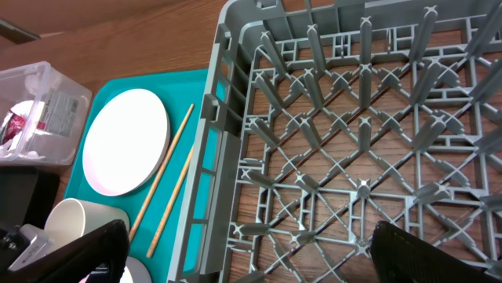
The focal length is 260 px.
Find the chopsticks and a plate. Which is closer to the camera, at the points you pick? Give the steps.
Chopsticks: at (163, 165), depth ≈ 39.8 cm
Plate: at (125, 141), depth ≈ 45.1 cm
Depths: 39.8 < 45.1
Answer: chopsticks
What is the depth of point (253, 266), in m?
0.295
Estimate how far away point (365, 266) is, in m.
0.258
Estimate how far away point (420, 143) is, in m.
0.248
